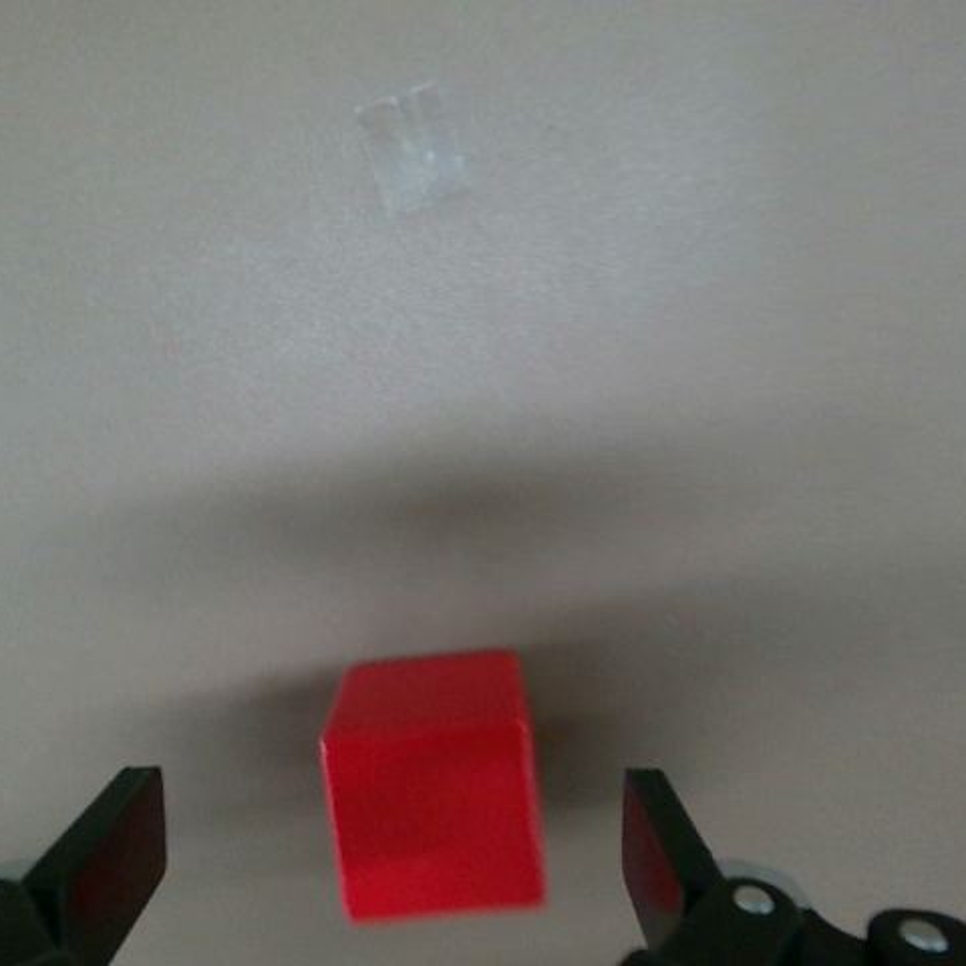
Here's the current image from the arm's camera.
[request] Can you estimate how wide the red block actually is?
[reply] 0.048 m
